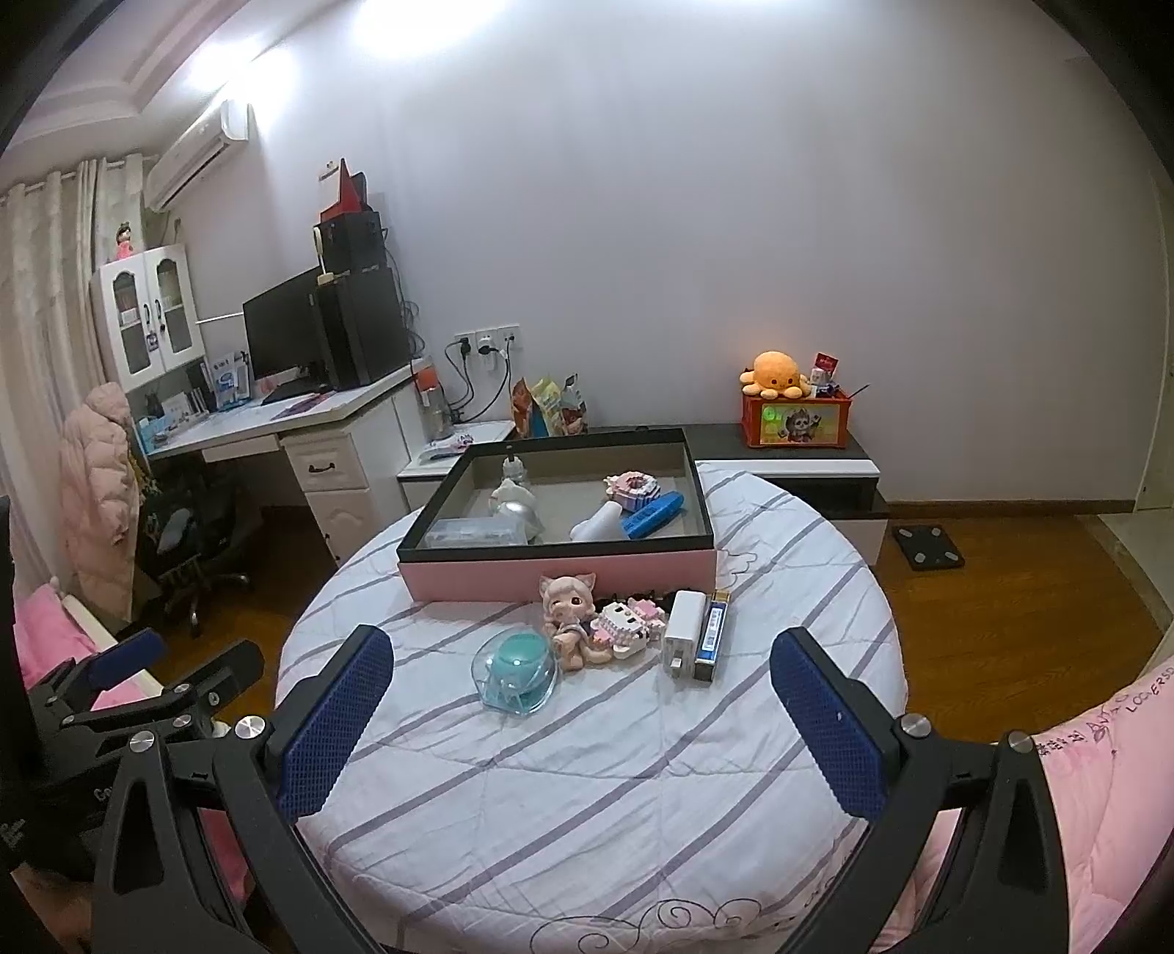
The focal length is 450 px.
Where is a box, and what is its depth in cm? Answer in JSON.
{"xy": [808, 422], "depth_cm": 121.0}
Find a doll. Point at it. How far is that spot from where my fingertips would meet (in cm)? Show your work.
Where the fingertips would meet: pixel (582, 628), depth ≈ 12.9 cm
Doll: pixel (569, 607), depth ≈ 33.9 cm
Forward = object depth − fingertip depth = 33.9 − 12.9 = 21.0 cm
Right of the fingertips ≈ -0.8 cm
Down from the fingertips ≈ 4.3 cm
Total distance = √(forward² + right² + down²) = √(21.0² + (-0.8)² + 4.3²) = 21.5 cm
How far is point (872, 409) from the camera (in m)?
1.335
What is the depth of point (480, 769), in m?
0.253
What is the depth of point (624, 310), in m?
1.362
